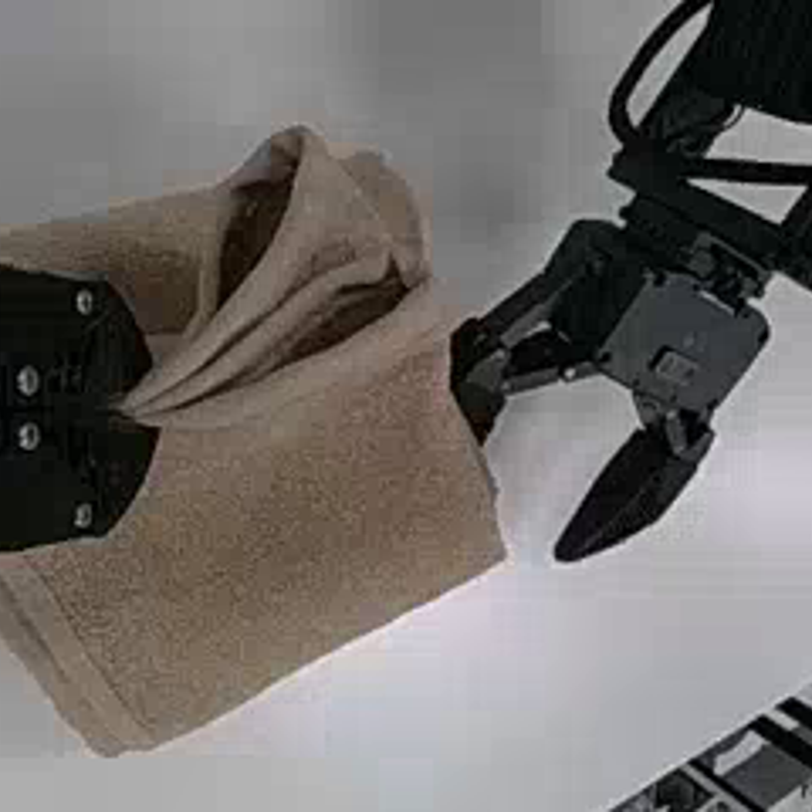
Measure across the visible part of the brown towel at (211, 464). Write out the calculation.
True span ≈ 18.6 cm
Edge pixels: (118, 212), (289, 672)
Span in pixels = √((289 - 118)² + (672 - 212)²) = 491 px
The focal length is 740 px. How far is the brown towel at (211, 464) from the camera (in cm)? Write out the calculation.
Distance from the camera = focal length · true span / span in pixels = 740 · 18.6 / 491 = 28.0 cm
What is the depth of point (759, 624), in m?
0.596
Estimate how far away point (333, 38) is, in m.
0.293
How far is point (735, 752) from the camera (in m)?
2.362
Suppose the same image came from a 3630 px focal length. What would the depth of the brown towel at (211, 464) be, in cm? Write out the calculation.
Distance from the camera = focal length · true span / span in pixels = 3630 · 18.6 / 491 = 137.5 cm
